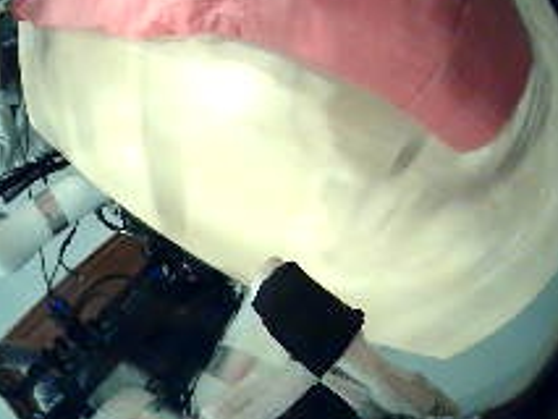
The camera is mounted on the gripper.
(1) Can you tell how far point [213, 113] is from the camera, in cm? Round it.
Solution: 13 cm
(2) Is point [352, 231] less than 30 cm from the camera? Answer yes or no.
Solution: Yes
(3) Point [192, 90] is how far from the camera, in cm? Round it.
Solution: 12 cm
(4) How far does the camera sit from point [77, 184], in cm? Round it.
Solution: 27 cm
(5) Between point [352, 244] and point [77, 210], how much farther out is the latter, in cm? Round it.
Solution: 10 cm
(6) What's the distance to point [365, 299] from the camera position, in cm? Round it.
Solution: 20 cm
